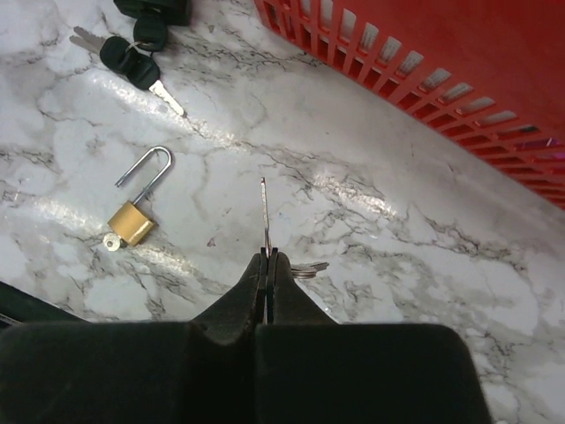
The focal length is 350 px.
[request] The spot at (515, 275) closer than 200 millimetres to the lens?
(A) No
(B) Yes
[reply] (A) No
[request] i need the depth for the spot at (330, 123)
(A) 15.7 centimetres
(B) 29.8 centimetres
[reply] (B) 29.8 centimetres
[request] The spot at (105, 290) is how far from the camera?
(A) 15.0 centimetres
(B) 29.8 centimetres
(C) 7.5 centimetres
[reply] (B) 29.8 centimetres
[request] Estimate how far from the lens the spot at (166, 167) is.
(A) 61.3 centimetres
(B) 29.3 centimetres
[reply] (B) 29.3 centimetres
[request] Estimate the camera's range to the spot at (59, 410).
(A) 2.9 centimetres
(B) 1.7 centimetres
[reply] (A) 2.9 centimetres
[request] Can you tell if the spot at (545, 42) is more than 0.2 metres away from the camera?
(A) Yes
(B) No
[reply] (B) No
